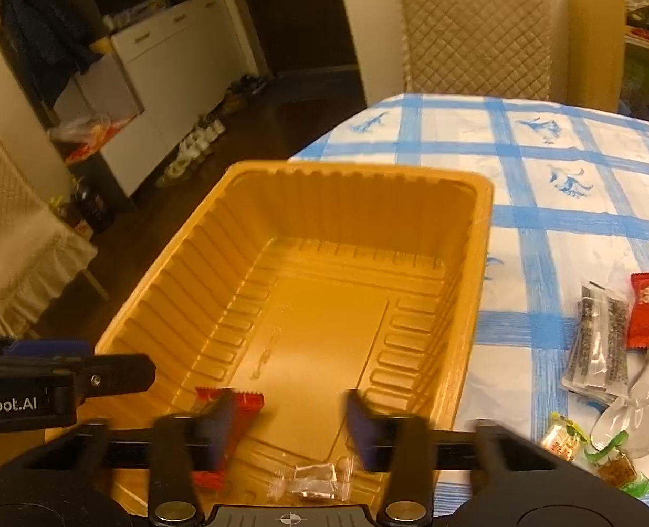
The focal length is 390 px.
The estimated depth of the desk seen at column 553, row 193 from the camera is 0.33 metres.
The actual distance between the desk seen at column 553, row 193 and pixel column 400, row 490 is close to 0.36 metres.
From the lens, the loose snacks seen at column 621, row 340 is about 0.20 metres away.
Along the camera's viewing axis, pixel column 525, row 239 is 0.30 metres out.
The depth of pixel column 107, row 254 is 1.75 metres.
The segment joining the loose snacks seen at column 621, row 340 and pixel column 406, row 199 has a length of 0.18 metres.
